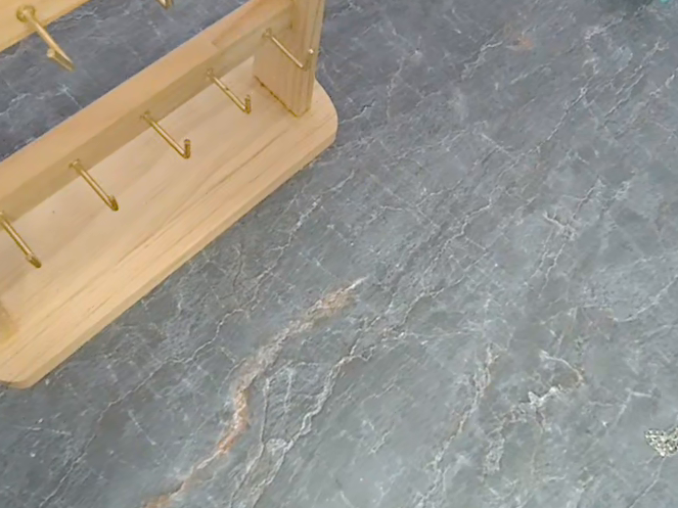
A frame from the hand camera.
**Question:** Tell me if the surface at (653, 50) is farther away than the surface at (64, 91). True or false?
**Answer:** True

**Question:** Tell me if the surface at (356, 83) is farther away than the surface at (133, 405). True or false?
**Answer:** True

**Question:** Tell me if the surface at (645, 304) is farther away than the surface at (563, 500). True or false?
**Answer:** True

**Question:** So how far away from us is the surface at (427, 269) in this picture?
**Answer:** 41.5 centimetres

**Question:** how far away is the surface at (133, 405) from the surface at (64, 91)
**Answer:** 19.8 centimetres

